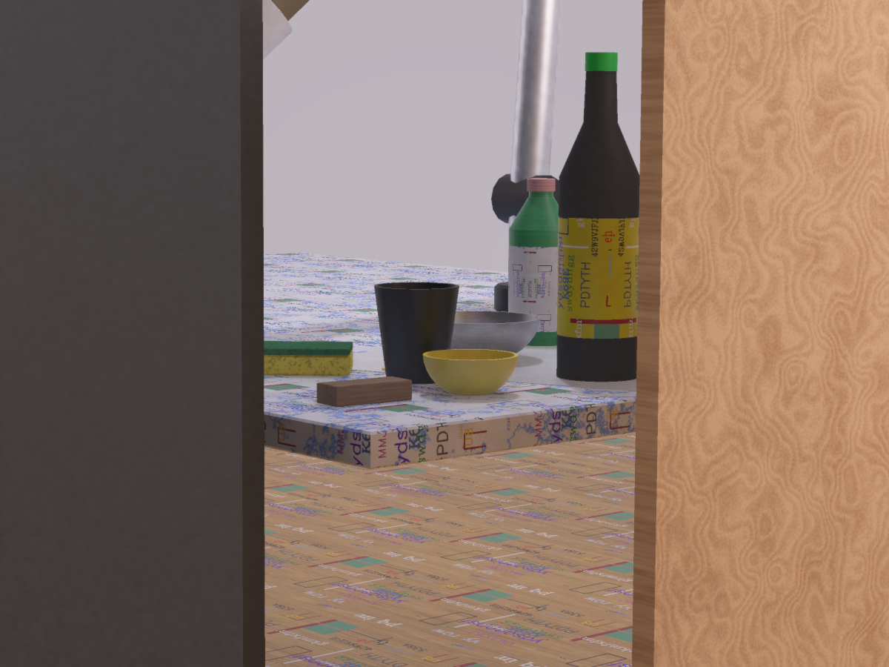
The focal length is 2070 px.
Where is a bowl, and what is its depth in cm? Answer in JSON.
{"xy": [470, 370], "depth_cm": 179.0}
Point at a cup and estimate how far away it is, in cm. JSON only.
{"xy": [414, 324], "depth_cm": 187.4}
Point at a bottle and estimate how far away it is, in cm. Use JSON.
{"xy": [535, 260], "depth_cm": 218.1}
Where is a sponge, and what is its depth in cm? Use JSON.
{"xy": [307, 358], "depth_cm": 193.5}
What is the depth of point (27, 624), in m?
1.77
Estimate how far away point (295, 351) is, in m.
1.94
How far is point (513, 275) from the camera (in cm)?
219.8
